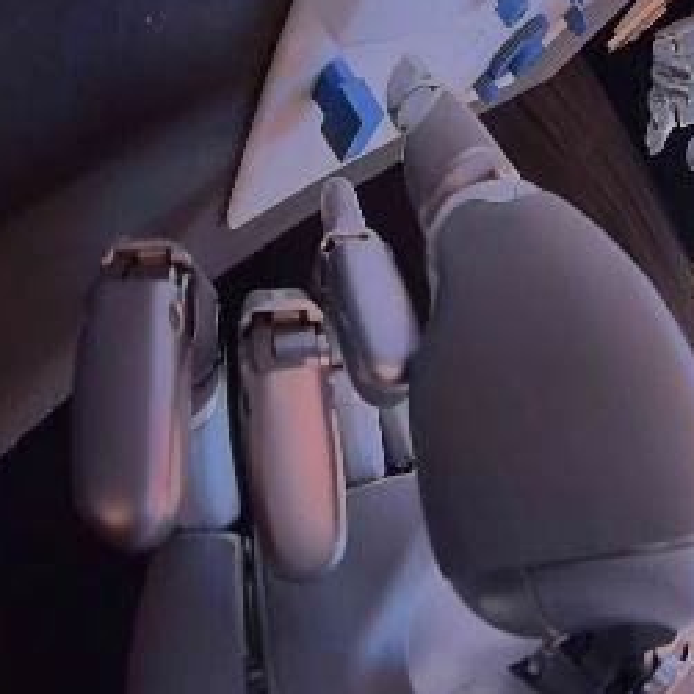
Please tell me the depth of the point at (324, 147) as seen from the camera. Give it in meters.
0.197 m.

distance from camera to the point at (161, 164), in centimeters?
11.2 cm.

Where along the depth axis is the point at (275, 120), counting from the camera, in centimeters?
13.2 cm.

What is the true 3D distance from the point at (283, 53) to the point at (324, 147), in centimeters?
9.8 cm.

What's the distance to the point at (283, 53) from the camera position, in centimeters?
10.2 cm.

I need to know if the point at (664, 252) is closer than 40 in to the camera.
No.

